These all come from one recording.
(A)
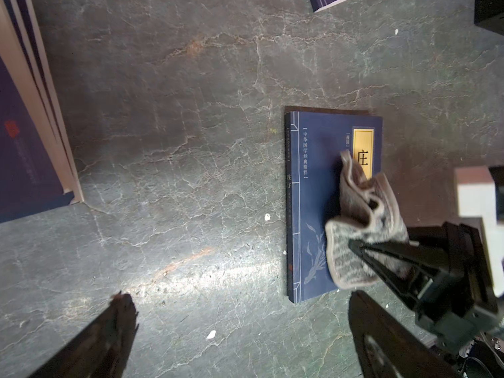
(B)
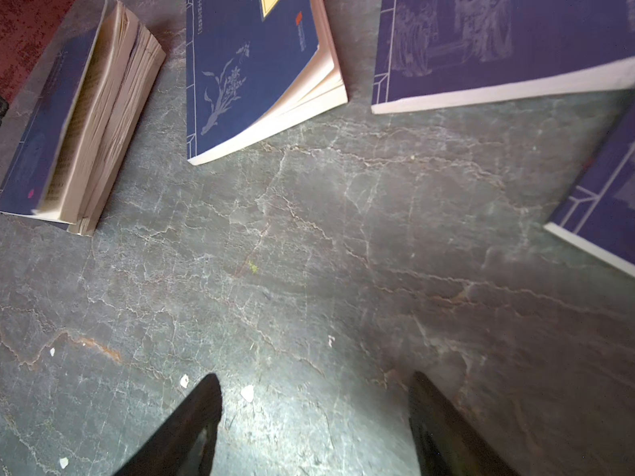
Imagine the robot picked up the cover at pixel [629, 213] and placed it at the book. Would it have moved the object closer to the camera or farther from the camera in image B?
farther

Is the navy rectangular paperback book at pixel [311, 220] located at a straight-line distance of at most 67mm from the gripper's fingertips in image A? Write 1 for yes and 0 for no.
0

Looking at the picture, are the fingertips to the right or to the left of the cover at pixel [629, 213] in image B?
left

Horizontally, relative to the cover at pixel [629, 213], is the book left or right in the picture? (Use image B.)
left

